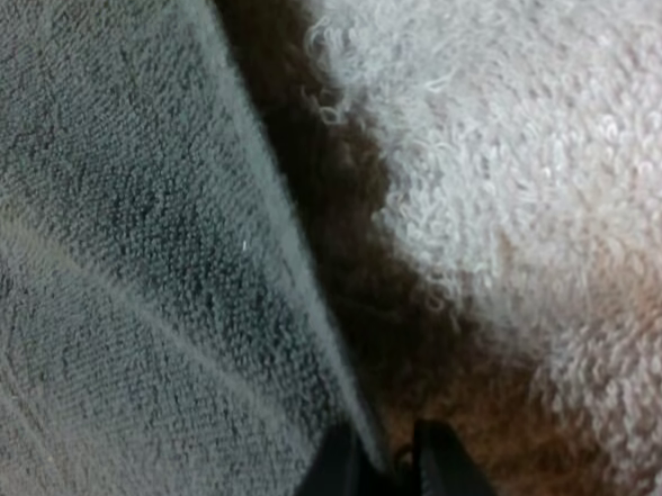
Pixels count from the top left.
Which has more distance from the camera: the point at column 503, row 218 or the point at column 99, row 246? Tell me briefly.
It would be the point at column 99, row 246.
depth check: the point at column 372, row 29 vs the point at column 125, row 305, which is farther
Tell me briefly.
The farther one is the point at column 125, row 305.
Going by depth from the camera, is the point at column 327, row 10 the nearer one relative to the point at column 81, row 228? Answer yes or no.
yes
If I'm looking through this camera, how far away is the point at column 598, row 265, in cm? Tell me briefly.
Depth: 11.0 centimeters.
Estimate the real-world distance between the point at column 598, row 265 and the point at column 503, row 218. Use cm. Tell me briefly.
1.7 centimeters
